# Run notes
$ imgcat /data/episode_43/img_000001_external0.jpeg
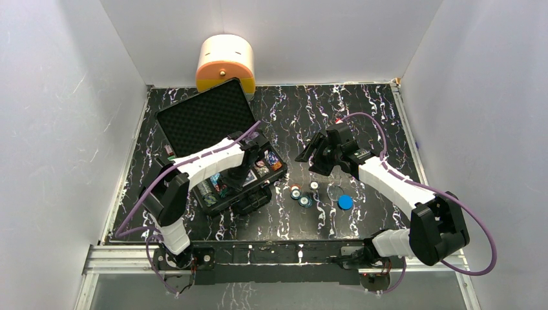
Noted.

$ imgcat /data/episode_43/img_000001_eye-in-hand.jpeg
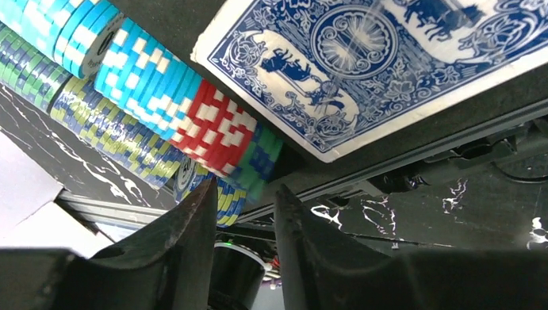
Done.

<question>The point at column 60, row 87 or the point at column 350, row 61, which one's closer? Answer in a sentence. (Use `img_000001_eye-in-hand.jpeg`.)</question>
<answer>It's the point at column 350, row 61.</answer>
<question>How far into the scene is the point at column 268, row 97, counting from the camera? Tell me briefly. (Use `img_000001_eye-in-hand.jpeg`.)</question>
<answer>Somewhere near 115 mm.</answer>
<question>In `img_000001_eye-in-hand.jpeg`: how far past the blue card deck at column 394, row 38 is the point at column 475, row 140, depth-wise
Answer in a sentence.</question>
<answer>The gap is 25 mm.</answer>
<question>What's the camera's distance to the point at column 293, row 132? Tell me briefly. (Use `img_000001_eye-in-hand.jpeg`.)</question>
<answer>Around 124 mm.</answer>
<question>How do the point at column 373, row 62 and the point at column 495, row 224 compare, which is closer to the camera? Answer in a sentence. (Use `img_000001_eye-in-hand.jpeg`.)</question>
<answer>Pretty sure it's the point at column 373, row 62.</answer>
